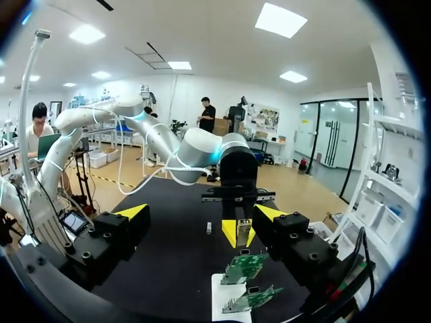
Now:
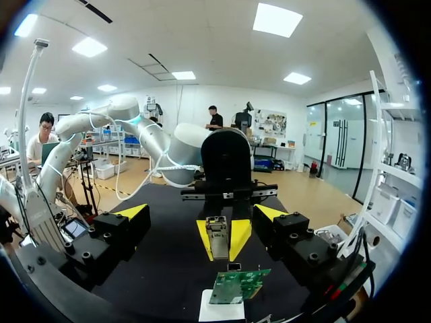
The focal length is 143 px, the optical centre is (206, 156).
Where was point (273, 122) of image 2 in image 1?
[265, 117]
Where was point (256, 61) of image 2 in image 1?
[254, 57]
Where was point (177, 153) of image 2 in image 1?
[187, 155]
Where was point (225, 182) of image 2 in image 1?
[236, 189]
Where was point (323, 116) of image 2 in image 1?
[316, 115]
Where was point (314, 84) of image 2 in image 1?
[310, 84]
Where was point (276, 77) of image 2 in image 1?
[272, 73]
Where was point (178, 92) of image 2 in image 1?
[173, 81]
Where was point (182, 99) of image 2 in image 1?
[176, 89]
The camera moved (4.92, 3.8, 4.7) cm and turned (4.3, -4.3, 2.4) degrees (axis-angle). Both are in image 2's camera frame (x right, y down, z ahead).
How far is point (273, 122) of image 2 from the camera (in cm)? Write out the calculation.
Same point in image 1: (265, 117)
Lens distortion: too large to triangulate
Estimated depth: about 400.6 cm
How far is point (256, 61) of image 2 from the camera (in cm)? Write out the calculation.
Same point in image 1: (254, 57)
Lens distortion: too large to triangulate
Estimated depth: about 232.3 cm
